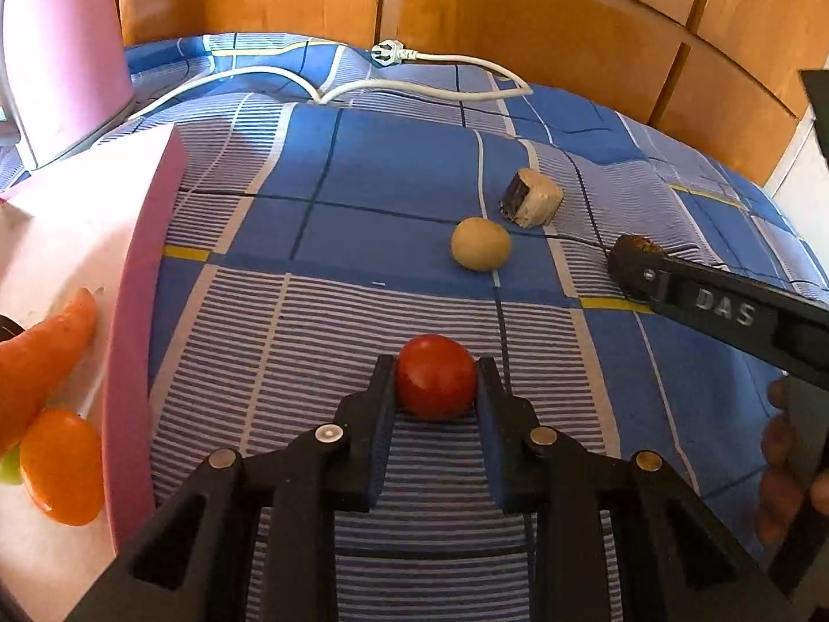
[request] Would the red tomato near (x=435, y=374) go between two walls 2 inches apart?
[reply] yes
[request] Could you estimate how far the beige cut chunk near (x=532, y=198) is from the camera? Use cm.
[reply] Its depth is about 18.7 centimetres.
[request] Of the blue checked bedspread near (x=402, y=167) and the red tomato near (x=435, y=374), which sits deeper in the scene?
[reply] The blue checked bedspread sits farther back.
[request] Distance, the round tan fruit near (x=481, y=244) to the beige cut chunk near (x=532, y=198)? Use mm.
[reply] That's roughly 52 millimetres.
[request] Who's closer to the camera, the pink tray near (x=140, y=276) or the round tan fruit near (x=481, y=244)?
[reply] The pink tray sits closer.
